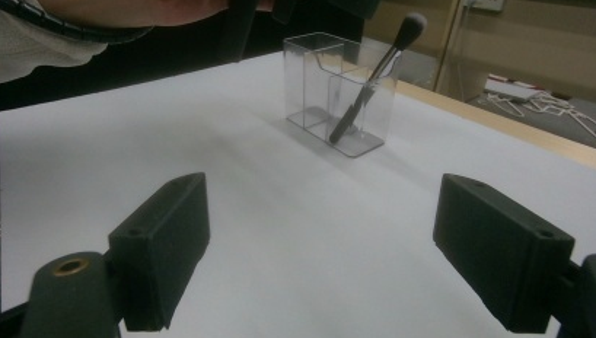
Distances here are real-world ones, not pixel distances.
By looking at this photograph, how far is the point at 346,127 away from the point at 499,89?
2.194 meters

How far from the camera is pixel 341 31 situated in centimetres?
108.9

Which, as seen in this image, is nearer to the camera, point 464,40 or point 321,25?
point 321,25

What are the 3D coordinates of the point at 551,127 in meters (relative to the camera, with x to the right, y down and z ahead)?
(1.443, -0.236, 1.809)

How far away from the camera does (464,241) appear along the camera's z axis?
8.8 cm

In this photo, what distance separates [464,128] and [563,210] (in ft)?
0.500

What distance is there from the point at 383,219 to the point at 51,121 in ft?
1.427

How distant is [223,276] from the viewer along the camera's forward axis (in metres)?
0.231

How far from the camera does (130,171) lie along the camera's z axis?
13.00 inches

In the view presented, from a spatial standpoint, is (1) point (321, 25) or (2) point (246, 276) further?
(1) point (321, 25)

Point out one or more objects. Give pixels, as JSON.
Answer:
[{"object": "clear organizer", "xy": [340, 89]}]

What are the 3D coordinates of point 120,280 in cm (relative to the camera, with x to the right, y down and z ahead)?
(-3.5, 2.2, 6.2)

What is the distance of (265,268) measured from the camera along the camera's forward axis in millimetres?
236

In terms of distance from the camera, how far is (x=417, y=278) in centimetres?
23.2

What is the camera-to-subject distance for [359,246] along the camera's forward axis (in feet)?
0.835

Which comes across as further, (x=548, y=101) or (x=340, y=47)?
(x=548, y=101)

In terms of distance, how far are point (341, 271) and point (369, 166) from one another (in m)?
0.140

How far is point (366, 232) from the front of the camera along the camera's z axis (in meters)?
0.267
